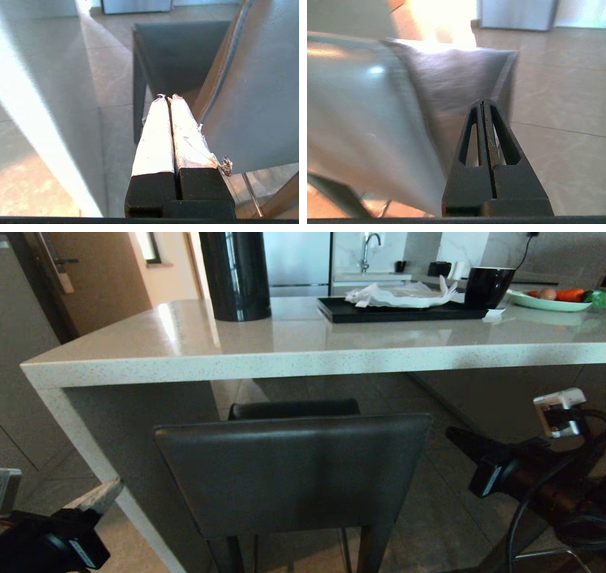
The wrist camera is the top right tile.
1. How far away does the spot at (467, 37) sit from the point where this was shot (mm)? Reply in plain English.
The camera is separated from the spot at (467, 37) by 1871 mm.
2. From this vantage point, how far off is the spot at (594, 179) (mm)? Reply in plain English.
The spot at (594, 179) sits 790 mm from the camera.
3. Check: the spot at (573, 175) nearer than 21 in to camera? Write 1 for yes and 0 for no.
0
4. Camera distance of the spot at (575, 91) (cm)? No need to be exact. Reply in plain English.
The distance from the camera to the spot at (575, 91) is 118 cm.
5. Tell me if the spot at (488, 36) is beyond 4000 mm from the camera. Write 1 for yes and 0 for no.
0
